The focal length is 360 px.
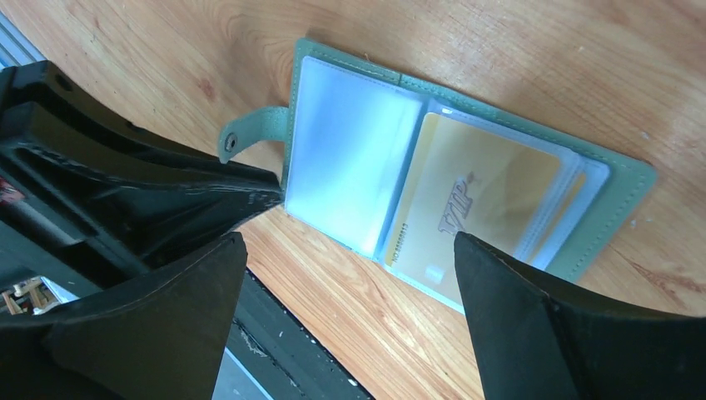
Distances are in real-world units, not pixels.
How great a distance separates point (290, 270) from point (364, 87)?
0.501ft

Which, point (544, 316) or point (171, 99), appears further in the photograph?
point (171, 99)

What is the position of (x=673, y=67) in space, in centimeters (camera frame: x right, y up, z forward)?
(10.3, 4.1, 11.2)

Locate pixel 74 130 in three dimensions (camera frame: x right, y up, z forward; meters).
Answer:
(-0.107, 0.026, 0.137)

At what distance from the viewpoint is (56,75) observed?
146mm

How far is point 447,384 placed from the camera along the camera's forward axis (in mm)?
219

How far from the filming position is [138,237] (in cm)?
17.2

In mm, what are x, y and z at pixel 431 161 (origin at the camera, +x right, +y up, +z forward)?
(36, 16, 157)

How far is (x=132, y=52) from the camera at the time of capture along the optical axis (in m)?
0.270

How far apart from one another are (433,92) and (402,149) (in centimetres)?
2.8

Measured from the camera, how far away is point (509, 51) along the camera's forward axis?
13.5 centimetres

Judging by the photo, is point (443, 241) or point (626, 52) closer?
point (626, 52)

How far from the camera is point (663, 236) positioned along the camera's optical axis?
130mm

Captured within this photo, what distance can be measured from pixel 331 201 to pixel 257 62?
3.59 inches

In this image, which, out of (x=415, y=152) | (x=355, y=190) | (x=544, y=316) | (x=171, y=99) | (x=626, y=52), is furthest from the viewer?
(x=171, y=99)

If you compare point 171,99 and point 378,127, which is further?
point 171,99

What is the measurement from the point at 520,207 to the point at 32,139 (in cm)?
17.8

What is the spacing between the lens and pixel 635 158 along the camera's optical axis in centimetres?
12.5

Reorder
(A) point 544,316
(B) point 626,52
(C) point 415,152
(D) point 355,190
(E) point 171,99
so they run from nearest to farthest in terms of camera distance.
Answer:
1. (A) point 544,316
2. (B) point 626,52
3. (C) point 415,152
4. (D) point 355,190
5. (E) point 171,99

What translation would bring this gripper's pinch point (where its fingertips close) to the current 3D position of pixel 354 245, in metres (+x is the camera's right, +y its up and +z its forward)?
(0.009, -0.009, 0.053)

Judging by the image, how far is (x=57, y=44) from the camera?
33.1cm

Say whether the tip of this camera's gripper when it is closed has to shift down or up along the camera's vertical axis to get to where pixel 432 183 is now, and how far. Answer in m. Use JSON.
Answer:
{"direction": "up", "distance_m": 0.024}

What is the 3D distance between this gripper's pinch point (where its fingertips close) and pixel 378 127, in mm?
57

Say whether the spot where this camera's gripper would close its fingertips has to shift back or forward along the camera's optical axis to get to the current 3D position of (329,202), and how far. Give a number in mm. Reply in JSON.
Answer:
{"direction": "forward", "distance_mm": 49}

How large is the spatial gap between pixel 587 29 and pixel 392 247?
122 millimetres

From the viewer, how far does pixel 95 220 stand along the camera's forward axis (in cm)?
14.7

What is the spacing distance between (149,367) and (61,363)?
0.081 feet
